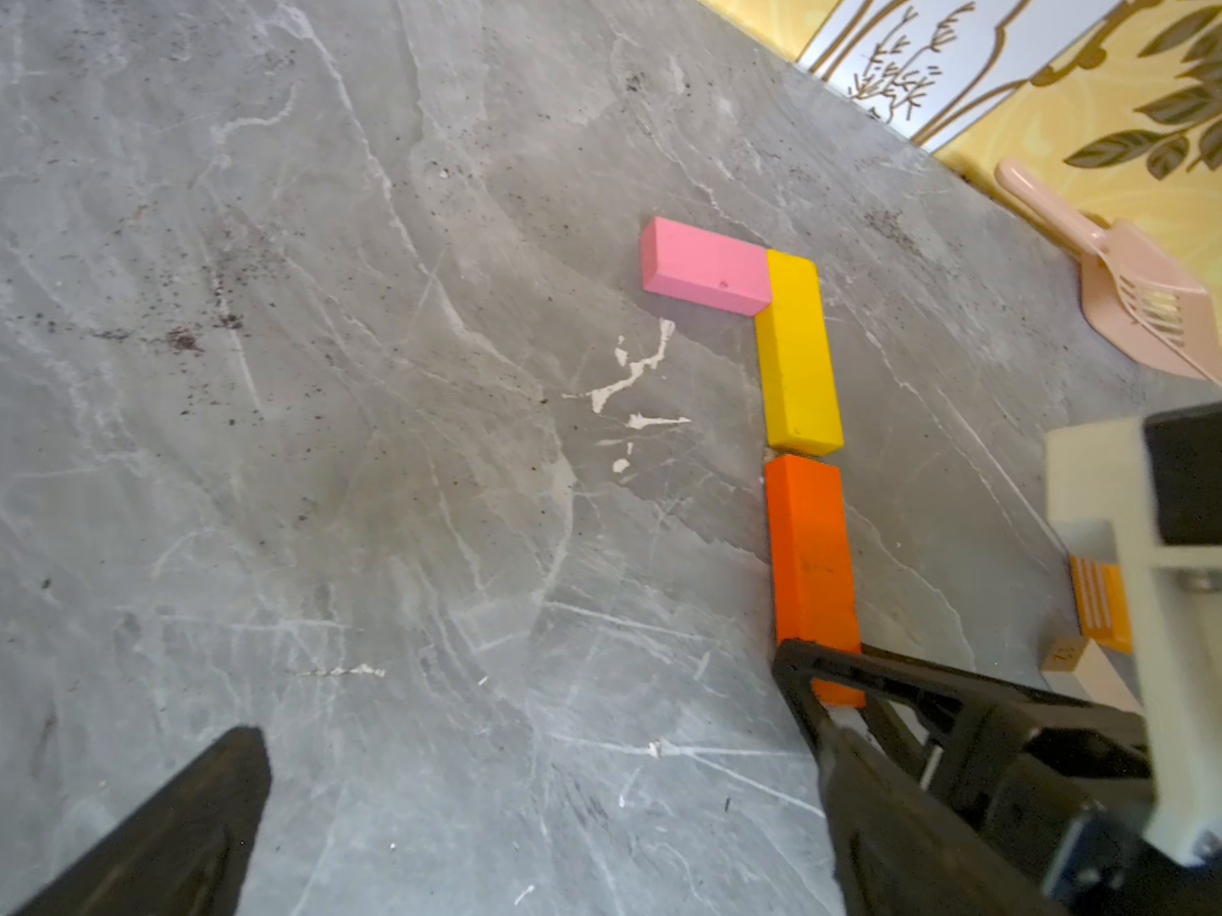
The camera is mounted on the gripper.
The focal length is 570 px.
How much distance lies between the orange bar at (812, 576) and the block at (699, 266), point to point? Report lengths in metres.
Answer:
0.131 m
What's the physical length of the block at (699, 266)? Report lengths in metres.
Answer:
0.064 m
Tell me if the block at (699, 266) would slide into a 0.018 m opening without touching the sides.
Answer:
no
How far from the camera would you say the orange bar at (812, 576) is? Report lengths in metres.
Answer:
0.223 m
